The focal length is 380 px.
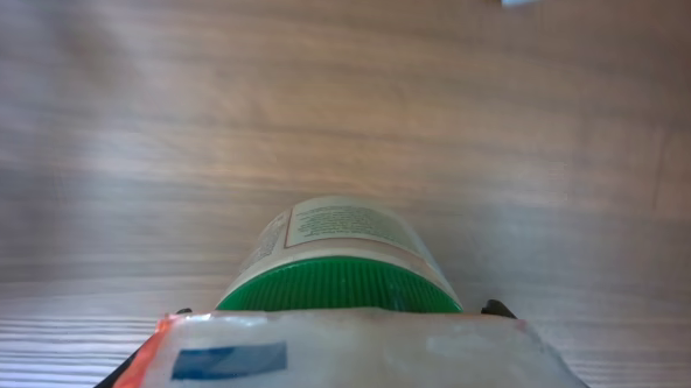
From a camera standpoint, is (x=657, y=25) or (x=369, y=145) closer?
(x=369, y=145)

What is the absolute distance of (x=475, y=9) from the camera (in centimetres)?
37.2

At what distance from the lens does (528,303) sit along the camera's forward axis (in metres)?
0.39

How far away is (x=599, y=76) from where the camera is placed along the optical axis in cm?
39.9

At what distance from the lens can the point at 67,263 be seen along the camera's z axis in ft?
1.03

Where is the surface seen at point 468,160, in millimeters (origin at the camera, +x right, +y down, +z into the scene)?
(123, -34, 374)

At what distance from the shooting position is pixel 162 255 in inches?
12.88

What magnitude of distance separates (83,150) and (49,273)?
10.4 cm

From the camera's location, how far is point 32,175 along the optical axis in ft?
1.01

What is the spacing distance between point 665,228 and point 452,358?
1.626 ft

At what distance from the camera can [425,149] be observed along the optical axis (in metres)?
0.37

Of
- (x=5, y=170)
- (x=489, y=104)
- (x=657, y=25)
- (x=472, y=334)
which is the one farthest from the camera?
(x=657, y=25)

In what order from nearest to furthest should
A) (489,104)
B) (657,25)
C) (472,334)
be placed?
(472,334) < (489,104) < (657,25)

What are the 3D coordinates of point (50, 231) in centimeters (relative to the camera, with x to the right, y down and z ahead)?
(-24.1, 3.1, 31.1)

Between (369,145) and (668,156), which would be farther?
(668,156)

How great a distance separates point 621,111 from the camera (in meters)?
0.41

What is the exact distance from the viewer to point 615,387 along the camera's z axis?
1.363ft

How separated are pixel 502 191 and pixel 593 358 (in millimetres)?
218

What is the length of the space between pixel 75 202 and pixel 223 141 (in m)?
0.13

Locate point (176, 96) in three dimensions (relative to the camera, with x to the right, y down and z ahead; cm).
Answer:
(-14.4, -8.4, 32.6)

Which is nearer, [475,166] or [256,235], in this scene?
[256,235]

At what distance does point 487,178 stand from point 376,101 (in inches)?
5.36

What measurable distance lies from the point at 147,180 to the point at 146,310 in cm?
11.2
